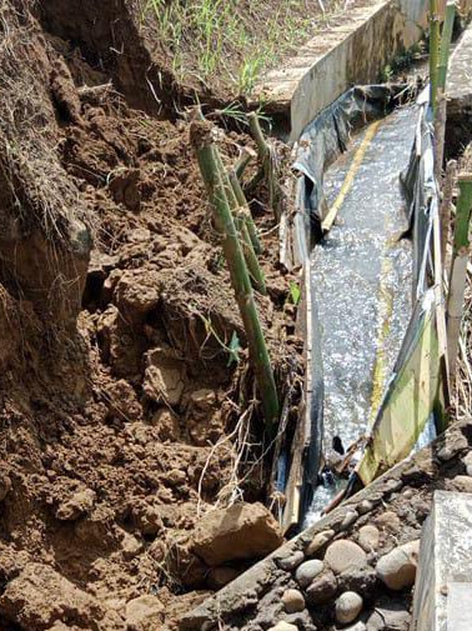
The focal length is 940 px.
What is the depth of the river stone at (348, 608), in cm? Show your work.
Edge pixels: (348, 591), (348, 624)
Real size ≈ 9.6 cm
Size in the image = 624 - 591 = 33 px
Distance from the camera = focal length × real size / size in the image = 940 × 9.6 / 33 = 273.5 cm
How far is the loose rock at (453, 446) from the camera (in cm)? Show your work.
Edge pixels: (436, 447), (469, 447)
Real size ≈ 10.5 cm
Size in the image = 469 - 436 = 33 px
Distance from the camera = focal length × real size / size in the image = 940 × 10.5 / 33 = 299.1 cm
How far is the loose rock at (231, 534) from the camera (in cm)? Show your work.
Edge pixels: (190, 541), (279, 524)
Real size ≈ 31.1 cm
Size in the image = √((279 - 190)² + (541 - 524)²) = 91 px
Distance from the camera = focal length × real size / size in the image = 940 × 31.1 / 91 = 321.3 cm
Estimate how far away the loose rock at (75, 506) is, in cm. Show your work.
Edge pixels: (59, 520), (94, 491)
Real size ≈ 15.6 cm
Size in the image = √((94 - 59)² + (520 - 491)²) = 45 px
Distance from the camera = focal length × real size / size in the image = 940 × 15.6 / 45 = 325.9 cm
